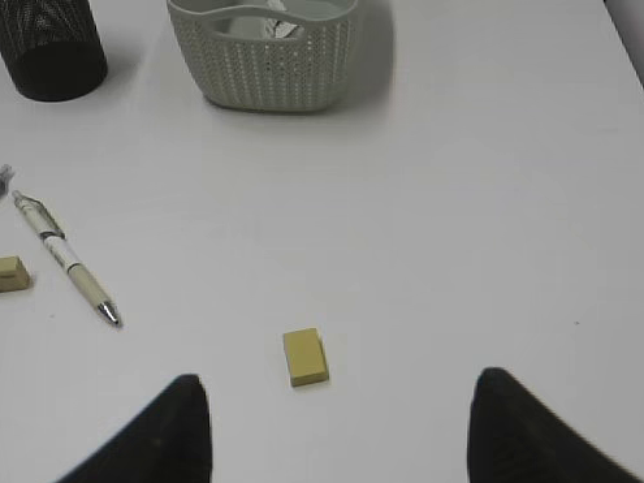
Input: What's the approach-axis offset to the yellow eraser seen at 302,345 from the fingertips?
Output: ~23.2cm.
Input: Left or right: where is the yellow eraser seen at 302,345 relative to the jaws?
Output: Left.
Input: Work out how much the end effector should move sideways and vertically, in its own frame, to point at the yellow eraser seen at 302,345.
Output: Left: 2.1cm, down: 11.5cm.
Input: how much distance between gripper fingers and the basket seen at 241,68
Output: ~42.1cm.
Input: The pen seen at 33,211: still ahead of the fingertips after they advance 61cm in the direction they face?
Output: No.
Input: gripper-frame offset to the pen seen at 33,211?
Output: Left: 20.9cm, down: 6.3cm, forward: 33.5cm.
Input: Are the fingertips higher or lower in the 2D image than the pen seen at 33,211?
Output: Lower.
